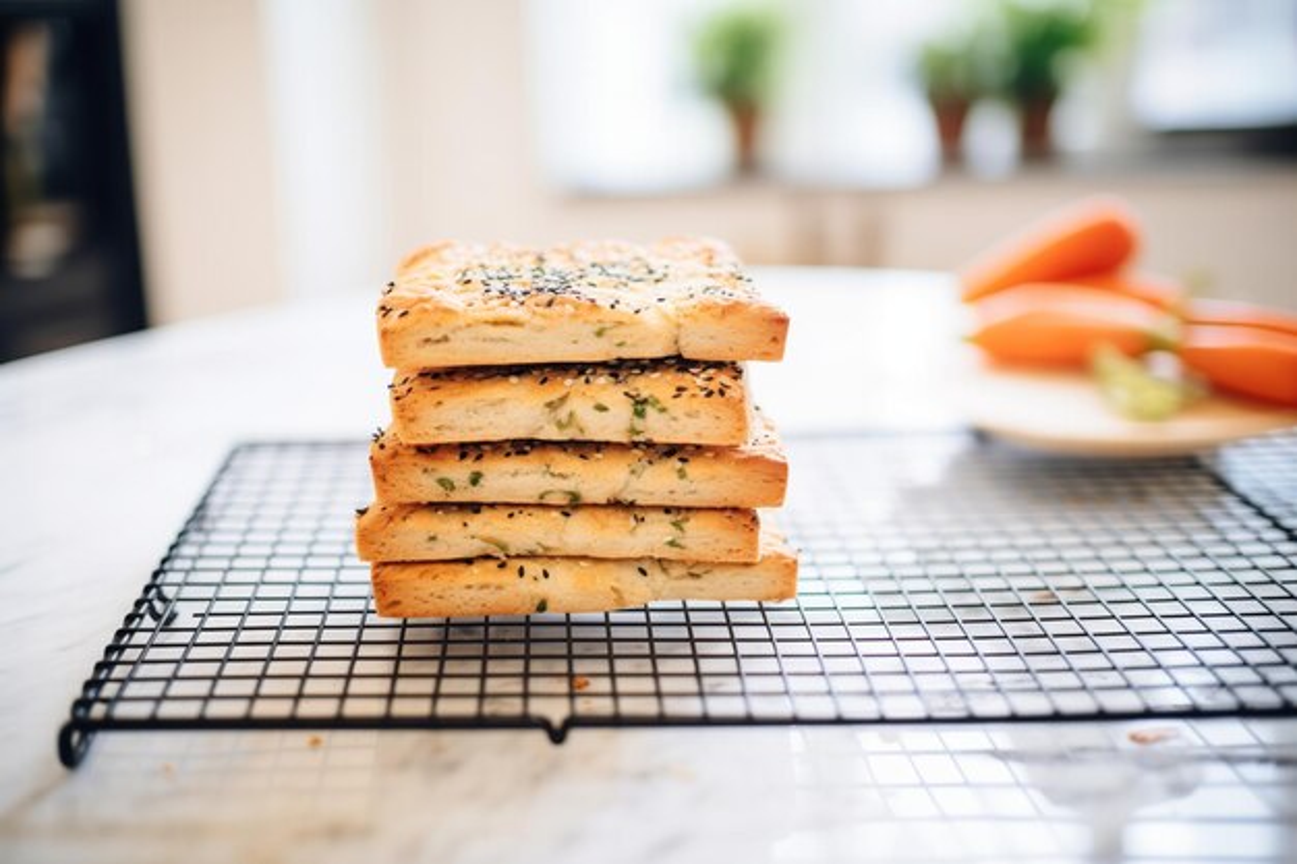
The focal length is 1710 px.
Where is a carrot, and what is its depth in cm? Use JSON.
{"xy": [1065, 324], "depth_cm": 66.5}
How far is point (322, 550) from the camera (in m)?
0.540
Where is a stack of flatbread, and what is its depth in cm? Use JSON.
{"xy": [572, 434], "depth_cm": 49.7}
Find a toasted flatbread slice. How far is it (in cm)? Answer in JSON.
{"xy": [574, 583], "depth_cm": 49.7}
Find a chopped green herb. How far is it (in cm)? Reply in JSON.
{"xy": [1138, 388], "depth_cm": 61.6}
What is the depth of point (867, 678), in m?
0.463
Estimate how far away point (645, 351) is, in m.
0.498
